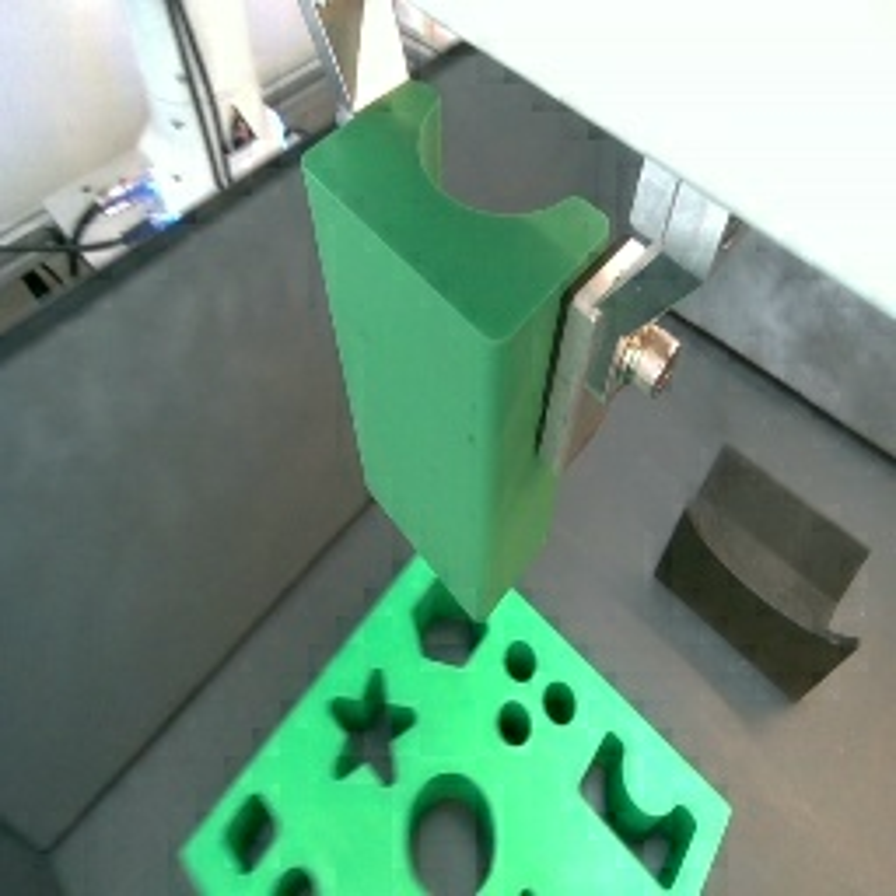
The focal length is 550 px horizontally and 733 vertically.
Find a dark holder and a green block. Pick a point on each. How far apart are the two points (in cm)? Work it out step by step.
Dark holder: at (764, 568), depth ≈ 44.4 cm
Green block: at (516, 726), depth ≈ 37.0 cm
Gap in the image plane ≈ 22.5 cm
Depth gap = 44.4 − 37.0 = 7.4 cm
Straight-line distance = √(gap in the image plane² + depth gap²) = √(22.5² + 7.4²) = 23.7 cm
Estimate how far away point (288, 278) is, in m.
0.437
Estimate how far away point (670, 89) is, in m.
0.070
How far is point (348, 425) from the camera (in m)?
0.465
